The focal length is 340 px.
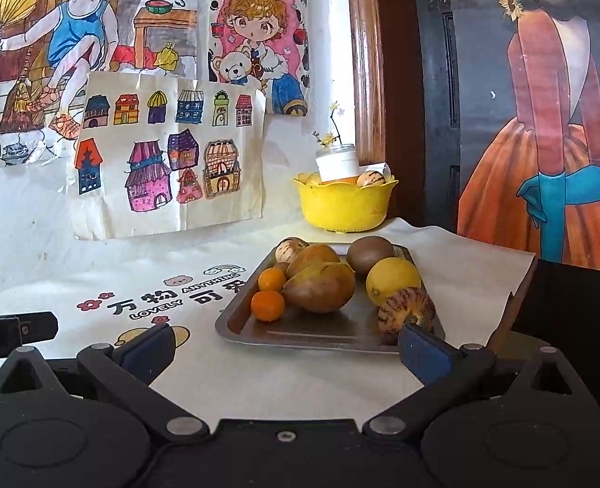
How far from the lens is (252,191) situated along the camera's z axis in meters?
0.67

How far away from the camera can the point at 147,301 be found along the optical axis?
0.38 meters

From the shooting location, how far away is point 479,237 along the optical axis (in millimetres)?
837

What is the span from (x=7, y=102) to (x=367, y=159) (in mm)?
702

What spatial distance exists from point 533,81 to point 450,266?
577mm

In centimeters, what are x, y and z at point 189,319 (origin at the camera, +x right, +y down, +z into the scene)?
(-11.4, 7.8, 34.0)

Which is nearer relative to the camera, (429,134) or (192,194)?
(192,194)

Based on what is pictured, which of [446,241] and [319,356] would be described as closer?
[319,356]

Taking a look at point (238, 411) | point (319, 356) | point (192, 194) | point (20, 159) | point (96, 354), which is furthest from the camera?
point (192, 194)

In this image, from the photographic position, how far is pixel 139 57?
1.487 ft

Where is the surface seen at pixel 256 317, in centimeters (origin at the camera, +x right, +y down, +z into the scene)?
(-4.2, 7.2, 33.6)

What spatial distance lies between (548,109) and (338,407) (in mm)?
833

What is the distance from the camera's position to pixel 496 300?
0.34 metres

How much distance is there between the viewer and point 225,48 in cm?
56.1

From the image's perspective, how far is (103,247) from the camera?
479mm

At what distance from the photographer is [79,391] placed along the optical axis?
0.07 m

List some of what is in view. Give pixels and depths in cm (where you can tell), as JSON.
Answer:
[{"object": "striped brown fruit", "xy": [405, 310], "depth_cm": 28.0}, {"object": "flat metal tray", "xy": [306, 334]}, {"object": "yellow plastic bowl", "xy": [345, 206], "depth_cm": 61.8}]

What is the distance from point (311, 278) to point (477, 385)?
270 mm
